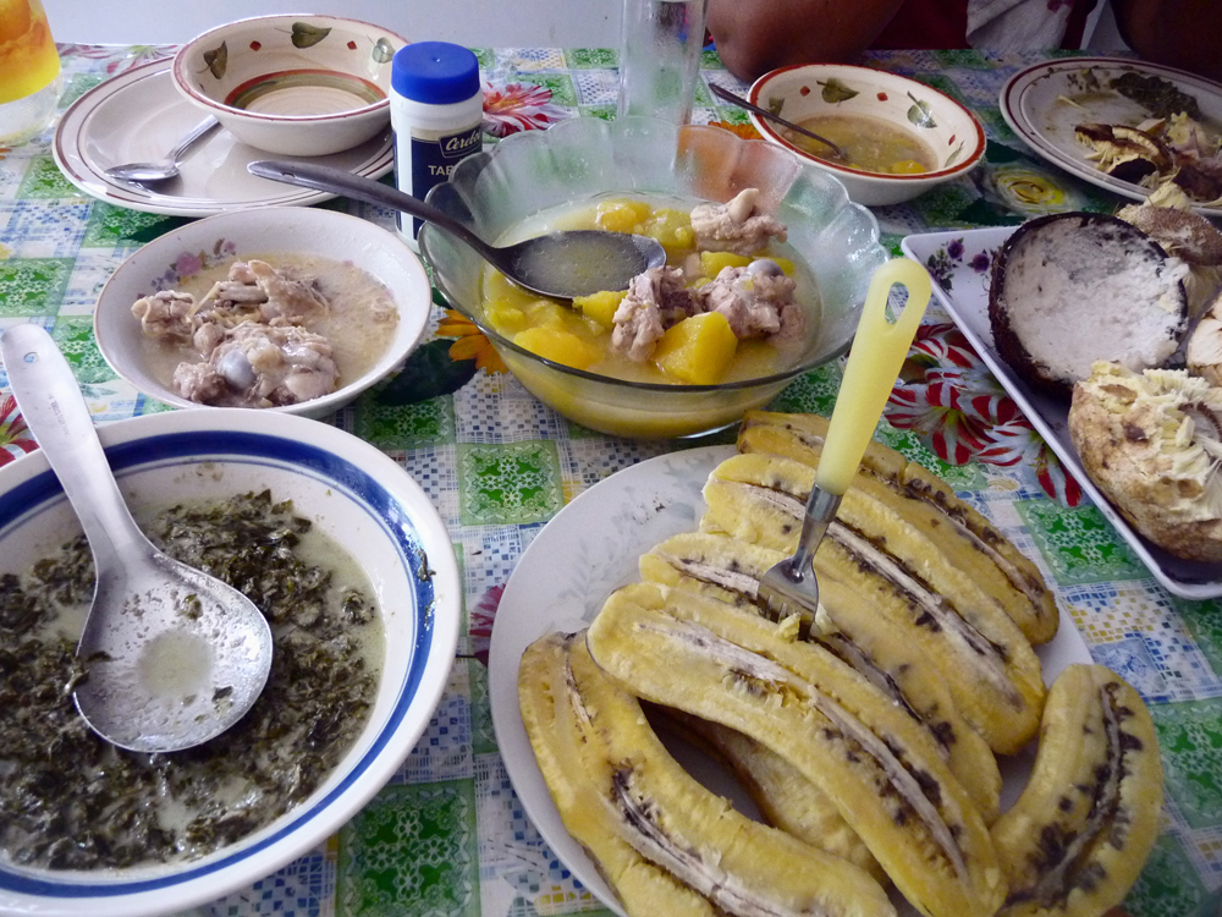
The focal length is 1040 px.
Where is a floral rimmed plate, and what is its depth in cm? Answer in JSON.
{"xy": [157, 128], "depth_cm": 75.0}
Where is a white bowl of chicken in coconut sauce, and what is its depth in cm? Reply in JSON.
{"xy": [265, 312], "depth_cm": 58.5}
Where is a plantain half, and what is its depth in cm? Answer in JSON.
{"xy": [842, 640], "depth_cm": 44.3}
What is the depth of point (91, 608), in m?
0.444
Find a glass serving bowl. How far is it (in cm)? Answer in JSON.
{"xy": [654, 173], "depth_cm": 69.5}
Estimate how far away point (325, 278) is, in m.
0.624
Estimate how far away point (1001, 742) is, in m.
0.440
